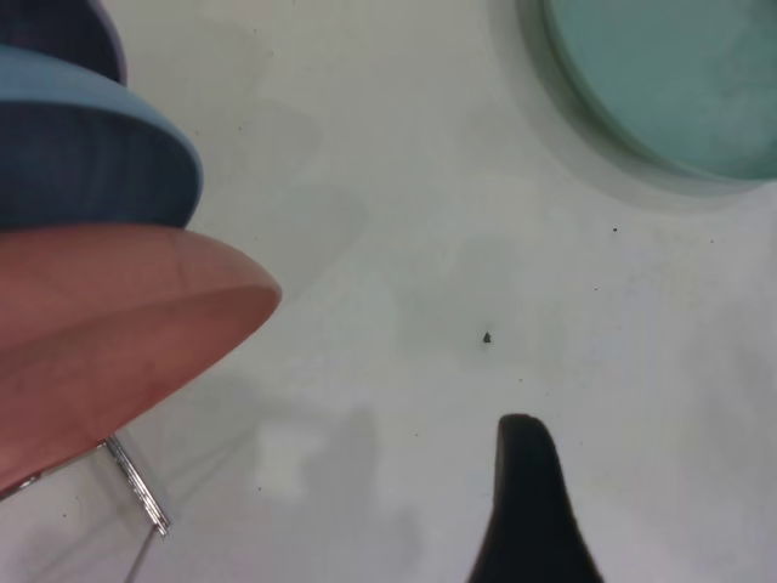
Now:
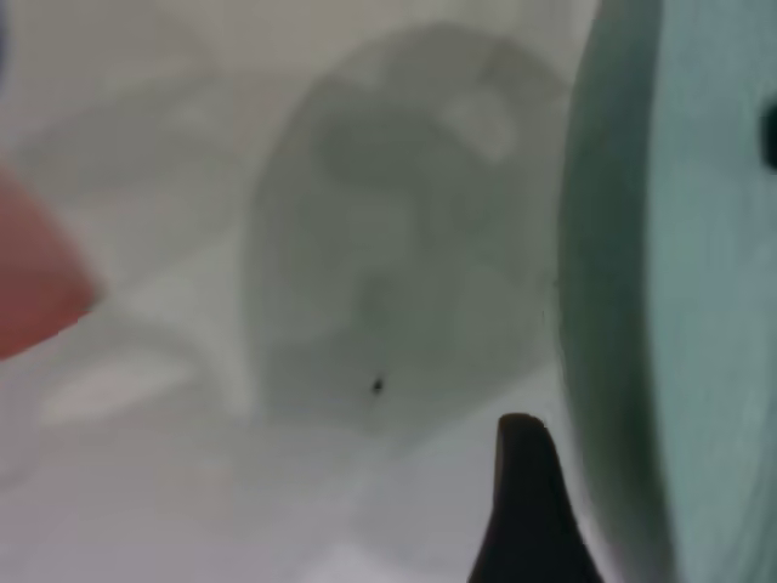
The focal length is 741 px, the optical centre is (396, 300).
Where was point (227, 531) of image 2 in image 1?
[388, 471]
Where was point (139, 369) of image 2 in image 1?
[304, 366]
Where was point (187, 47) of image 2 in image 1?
[293, 134]
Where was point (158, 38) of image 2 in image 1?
[272, 133]
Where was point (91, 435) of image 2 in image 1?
[283, 415]
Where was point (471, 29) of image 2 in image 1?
[504, 56]
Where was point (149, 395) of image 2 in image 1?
[315, 382]
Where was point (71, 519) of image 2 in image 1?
[281, 473]
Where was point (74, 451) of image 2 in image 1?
[274, 427]
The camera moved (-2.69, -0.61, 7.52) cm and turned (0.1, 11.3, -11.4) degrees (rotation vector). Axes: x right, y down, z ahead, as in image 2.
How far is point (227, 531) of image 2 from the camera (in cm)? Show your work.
Same point in image 1: (388, 471)
Lens distortion: small
Corrected for the turn = (388, 471) rotated by (-0.1, -11.3, 11.4) degrees = (205, 457)
Disparity in y = 457 - 531 = -74 px
Pixels from centre = 457 - 300 = 157 px
Depth = (focal length * move down - pixels from centre * move ahead) / disparity = (741 * (-0.61) - 157 * 7.52) / (-74) = (-452.01 - 1180.64) / (-74) = -1632.65 / (-74) = 22.1 cm
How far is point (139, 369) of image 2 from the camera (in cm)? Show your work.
Same point in image 1: (304, 366)
Lens distortion: small
Corrected for the turn = (304, 366) rotated by (-0.1, -11.3, 11.4) degrees = (139, 335)
Disparity in y = 335 - 369 = -34 px
Pixels from centre = 335 - 300 = 35 px
Depth = (focal length * move down - pixels from centre * move ahead) / disparity = (741 * (-0.61) - 35 * 7.52) / (-34) = (-452.01 - 263.2) / (-34) = -715.21 / (-34) = 21.0 cm
